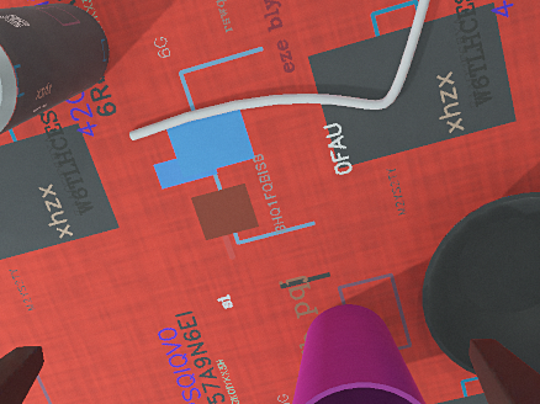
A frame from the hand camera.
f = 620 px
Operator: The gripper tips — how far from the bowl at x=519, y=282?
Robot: 315 mm
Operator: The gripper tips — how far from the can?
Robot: 179 mm
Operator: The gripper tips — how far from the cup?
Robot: 217 mm
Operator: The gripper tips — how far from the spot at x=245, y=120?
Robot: 256 mm
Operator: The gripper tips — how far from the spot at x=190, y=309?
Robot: 296 mm
